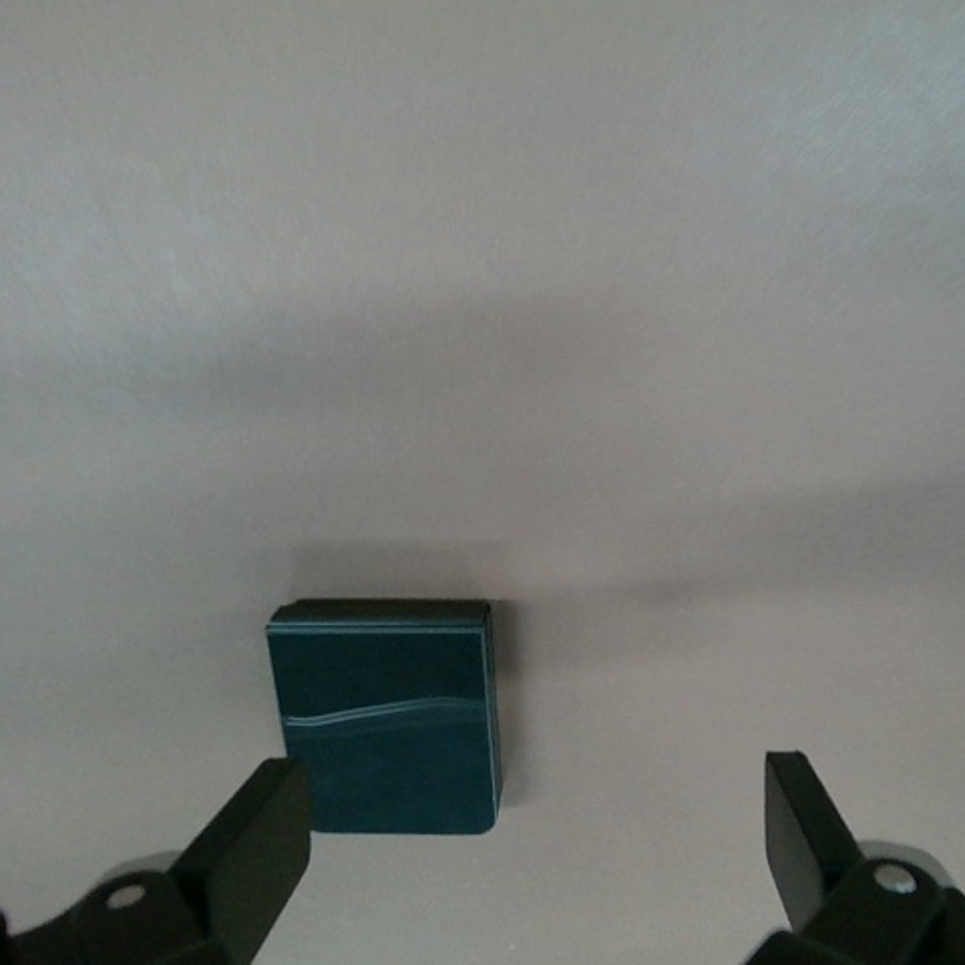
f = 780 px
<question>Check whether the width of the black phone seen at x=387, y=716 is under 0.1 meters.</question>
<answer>Yes.</answer>
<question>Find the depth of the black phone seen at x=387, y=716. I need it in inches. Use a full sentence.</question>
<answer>The black phone seen at x=387, y=716 is at a depth of 9.9 inches.</answer>
